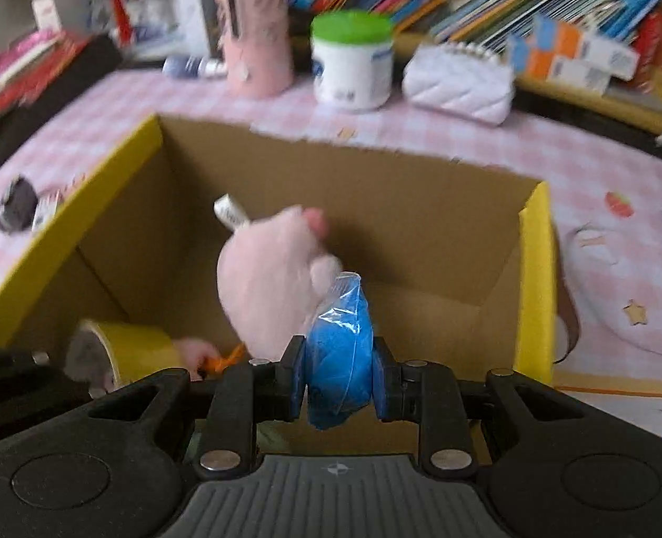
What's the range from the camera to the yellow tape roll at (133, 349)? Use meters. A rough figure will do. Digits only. 0.17
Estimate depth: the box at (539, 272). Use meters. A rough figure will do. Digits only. 0.15
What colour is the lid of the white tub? Bright green
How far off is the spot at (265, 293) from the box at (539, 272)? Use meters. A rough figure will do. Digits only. 0.13
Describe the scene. A black gripper holds a shiny blue packet over an open cardboard box with yellow edges. Inside the box are a pink plush toy and a yellow roll-shaped object. The box sits on a pink checked surface, with a green-lidded tub, a white quilted pouch and a row of books or similar items behind it.
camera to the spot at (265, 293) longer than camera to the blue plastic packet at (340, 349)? yes
